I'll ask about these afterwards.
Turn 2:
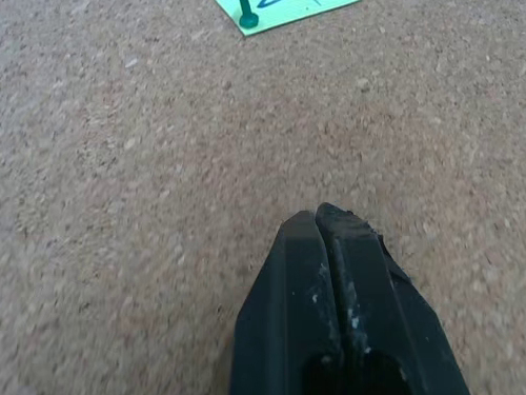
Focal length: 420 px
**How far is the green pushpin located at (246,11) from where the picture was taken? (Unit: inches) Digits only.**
5.9

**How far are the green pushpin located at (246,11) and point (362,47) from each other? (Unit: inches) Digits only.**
1.7

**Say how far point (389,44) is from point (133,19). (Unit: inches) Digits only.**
3.8

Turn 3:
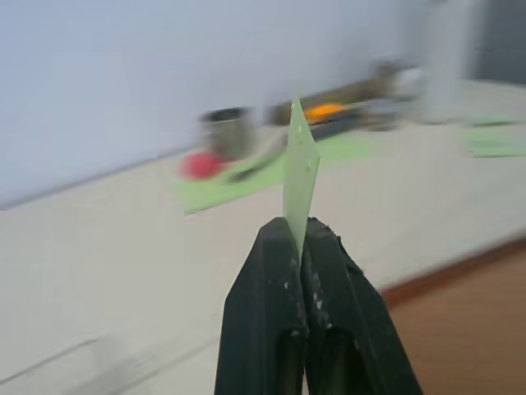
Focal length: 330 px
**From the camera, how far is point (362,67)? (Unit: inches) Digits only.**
30.4

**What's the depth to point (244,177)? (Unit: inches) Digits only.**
19.4

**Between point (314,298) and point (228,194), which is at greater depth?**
point (228,194)

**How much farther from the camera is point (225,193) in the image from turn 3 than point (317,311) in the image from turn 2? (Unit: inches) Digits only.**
15.5

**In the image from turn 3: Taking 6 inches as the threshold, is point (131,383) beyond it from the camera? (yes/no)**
Yes.

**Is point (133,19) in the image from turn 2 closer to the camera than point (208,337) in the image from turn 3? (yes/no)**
Yes.

